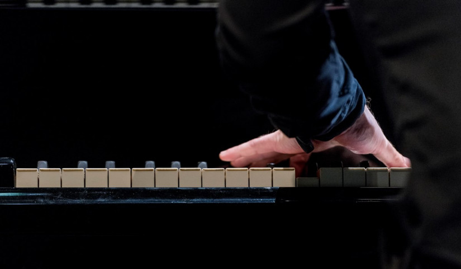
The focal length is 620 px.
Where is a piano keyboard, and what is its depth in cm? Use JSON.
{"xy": [204, 178], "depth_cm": 62.6}
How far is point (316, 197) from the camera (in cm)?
61.8
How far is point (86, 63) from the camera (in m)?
0.739
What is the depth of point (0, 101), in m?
0.725
